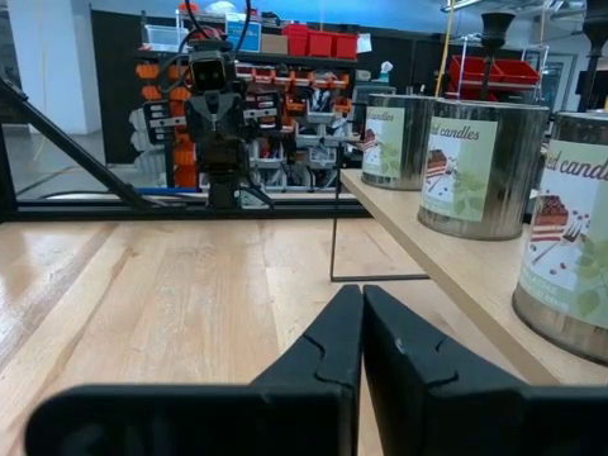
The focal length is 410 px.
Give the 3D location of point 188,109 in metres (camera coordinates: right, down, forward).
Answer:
(-0.156, -0.159, 0.562)

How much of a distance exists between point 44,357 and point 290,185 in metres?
2.201

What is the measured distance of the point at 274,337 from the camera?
0.415m

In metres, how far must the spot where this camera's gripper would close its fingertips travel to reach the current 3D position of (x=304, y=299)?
0.387

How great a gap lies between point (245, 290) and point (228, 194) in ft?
0.958

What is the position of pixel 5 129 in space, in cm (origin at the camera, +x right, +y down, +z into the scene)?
(-47.3, -15.6, 66.6)

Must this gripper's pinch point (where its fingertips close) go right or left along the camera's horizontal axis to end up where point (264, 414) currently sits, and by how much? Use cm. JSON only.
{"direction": "left", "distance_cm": 1.8}

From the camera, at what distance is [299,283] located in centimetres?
52.9

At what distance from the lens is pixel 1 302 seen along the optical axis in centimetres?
46.3

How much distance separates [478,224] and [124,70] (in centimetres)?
366.8

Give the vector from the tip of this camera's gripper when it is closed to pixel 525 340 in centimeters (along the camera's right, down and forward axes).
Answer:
(7.8, 2.7, 5.9)

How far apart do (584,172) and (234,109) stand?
1.585ft

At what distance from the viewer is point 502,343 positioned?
0.573 ft

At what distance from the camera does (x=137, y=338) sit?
40.7cm

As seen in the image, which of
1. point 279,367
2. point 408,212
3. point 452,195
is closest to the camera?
point 279,367

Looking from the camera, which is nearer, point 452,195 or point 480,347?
point 452,195

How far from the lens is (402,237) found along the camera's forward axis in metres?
0.292

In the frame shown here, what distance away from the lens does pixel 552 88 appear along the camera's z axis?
372.1 cm

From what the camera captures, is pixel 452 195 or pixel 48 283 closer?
pixel 452 195

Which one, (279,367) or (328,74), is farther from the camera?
(328,74)

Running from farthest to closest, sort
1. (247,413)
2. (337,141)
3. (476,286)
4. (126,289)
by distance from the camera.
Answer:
(337,141), (126,289), (476,286), (247,413)

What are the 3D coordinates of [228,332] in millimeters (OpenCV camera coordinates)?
(-76, 106, 423)

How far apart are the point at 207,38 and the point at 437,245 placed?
491 millimetres

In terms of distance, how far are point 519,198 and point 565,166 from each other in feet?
0.424

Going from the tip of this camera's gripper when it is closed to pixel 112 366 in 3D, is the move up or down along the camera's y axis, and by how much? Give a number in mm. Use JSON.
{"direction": "down", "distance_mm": 103}

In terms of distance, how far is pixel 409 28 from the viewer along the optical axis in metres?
3.552

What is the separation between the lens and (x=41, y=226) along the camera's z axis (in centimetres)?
69.4
